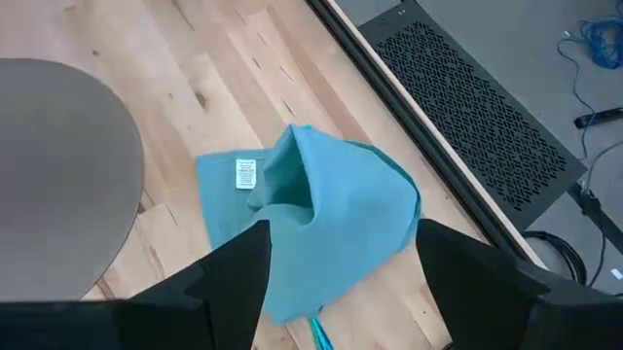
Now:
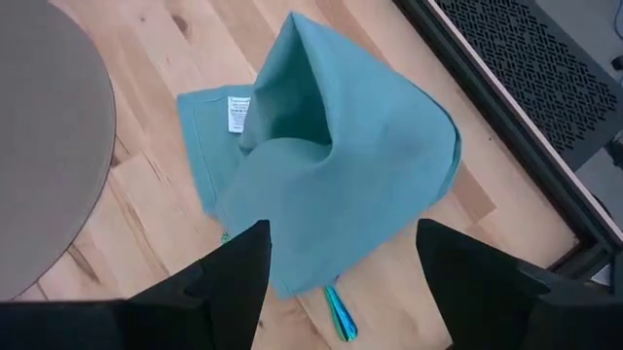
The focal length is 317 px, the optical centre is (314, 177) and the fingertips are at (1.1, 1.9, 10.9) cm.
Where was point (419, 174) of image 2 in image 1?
[383, 228]
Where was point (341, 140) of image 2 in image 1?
[321, 210]
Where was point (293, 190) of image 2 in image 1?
[287, 243]
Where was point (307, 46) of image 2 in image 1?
[300, 147]
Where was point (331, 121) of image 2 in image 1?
[315, 198]
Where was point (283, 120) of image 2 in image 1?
[283, 190]
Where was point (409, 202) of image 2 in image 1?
[377, 249]
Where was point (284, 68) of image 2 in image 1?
[284, 157]
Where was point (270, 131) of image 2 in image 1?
[272, 198]
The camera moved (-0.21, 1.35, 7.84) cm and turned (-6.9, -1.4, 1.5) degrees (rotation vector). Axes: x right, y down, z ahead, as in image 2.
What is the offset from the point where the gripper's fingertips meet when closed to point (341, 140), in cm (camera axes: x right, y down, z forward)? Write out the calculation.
Same point in image 1: (321, 210)
Lens distortion: small
Corrected for the turn = (321, 210) rotated by (6.9, 1.4, -1.5) degrees = (329, 171)
Shift in y = 171 - 140 = 31 px
Pixels from centre = 171 - 177 = -6 px
Depth = (focal length * move down - pixels from centre * move ahead) / shift = (317 * 1.35 - (-6) * 7.84) / 31 = (427.95 - (-47.04)) / 31 = 474.99 / 31 = 15.3 cm
Right of the camera = (x - centre x) * depth / focal length = (341 - 314) * 15.3 / 317 = 1.3 cm
Down from the camera = (y - centre y) * depth / focal length = (140 - 177) * 15.3 / 317 = -1.8 cm
From the fingertips = (right, down, depth) - fingertips = (1.3, -1.8, 15.3) - (1.1, 1.9, 10.9) = (0.2, -3.7, 4.4) cm
If I closed now, would that point be between the fingertips? no
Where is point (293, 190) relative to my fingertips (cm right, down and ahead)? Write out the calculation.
Same point in image 1: (287, 243)
Lens distortion: small, but the point shifts too little to triangulate reliably
Estimated depth: about 19.6 cm
Right of the camera = (x - centre x) * depth / focal length = (293 - 314) * 19.6 / 317 = -1.3 cm
Down from the camera = (y - centre y) * depth / focal length = (190 - 177) * 19.6 / 317 = 0.8 cm
From the fingertips = (right, down, depth) - fingertips = (-1.3, 0.8, 19.6) - (1.1, 1.9, 10.9) = (-2.4, -1.1, 8.7) cm
If I closed now, would that point be between the fingertips? no
